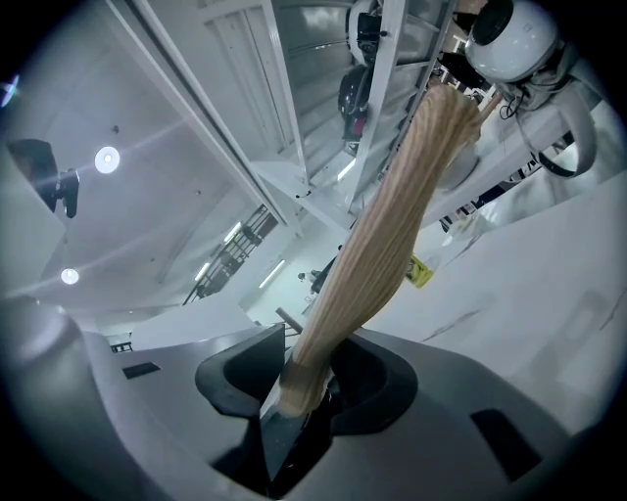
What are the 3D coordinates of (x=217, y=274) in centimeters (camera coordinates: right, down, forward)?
(-301.9, 78.0, 419.6)

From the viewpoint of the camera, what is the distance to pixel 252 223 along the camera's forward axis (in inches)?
174.20

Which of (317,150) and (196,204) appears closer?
(317,150)

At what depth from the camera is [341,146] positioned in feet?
4.227

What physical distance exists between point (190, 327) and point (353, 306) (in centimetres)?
289.4

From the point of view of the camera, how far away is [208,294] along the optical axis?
13.537 ft

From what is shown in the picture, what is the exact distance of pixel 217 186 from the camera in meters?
4.423

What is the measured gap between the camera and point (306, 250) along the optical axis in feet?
16.215

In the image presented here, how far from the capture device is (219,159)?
3624 mm

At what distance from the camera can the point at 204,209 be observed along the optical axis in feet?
14.948

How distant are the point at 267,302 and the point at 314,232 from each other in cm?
288.2

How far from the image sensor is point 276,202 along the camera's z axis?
2552 mm

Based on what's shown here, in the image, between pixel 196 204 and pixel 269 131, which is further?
pixel 196 204

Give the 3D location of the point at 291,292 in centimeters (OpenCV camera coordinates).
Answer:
(-71.9, 140.3, 477.8)

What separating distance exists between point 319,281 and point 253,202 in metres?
5.364

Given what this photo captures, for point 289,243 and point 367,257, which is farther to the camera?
point 289,243

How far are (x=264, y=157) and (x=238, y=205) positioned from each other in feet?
14.911
